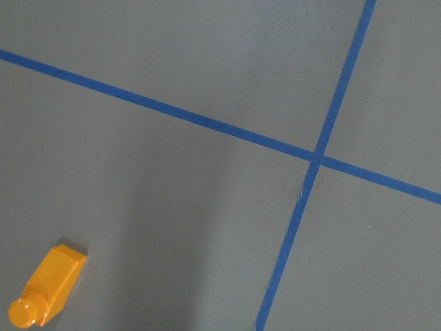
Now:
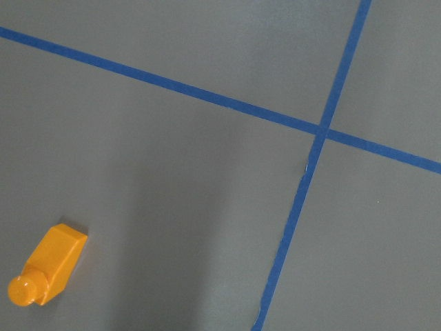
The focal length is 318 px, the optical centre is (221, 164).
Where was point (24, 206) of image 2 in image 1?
[24, 226]
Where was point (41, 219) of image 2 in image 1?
[41, 240]
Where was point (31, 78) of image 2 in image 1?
[33, 102]
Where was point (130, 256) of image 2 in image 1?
[128, 277]
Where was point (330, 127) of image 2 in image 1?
[324, 155]
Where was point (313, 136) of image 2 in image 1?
[308, 162]
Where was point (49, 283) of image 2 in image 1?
[49, 305]
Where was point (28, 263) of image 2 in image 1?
[28, 284]
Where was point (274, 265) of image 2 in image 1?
[269, 287]
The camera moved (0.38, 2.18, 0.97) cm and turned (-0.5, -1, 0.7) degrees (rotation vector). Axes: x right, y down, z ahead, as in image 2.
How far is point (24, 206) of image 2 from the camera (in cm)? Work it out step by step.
In image 1: (24, 226)
Lens distortion: small
Corrected for the turn = (24, 226) rotated by (0.5, 1, -0.7) degrees = (33, 225)
Disparity in y = 225 - 206 = 19 px
Pixels from centre = 225 - 164 = 61 px
Depth = (focal length × move down - pixels from centre × move ahead) / disparity = (318 × 2.18 - 61 × 0.97) / 19 = (693.24 - 59.17) / 19 = 634.07 / 19 = 33.4 cm
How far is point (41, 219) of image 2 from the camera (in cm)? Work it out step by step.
In image 1: (41, 240)
Lens distortion: small
Corrected for the turn = (41, 240) rotated by (0.5, 1, -0.7) degrees = (50, 238)
Disparity in y = 238 - 219 = 19 px
Pixels from centre = 238 - 164 = 74 px
Depth = (focal length × move down - pixels from centre × move ahead) / disparity = (318 × 2.18 - 74 × 0.97) / 19 = (693.24 - 71.78) / 19 = 621.46 / 19 = 32.7 cm
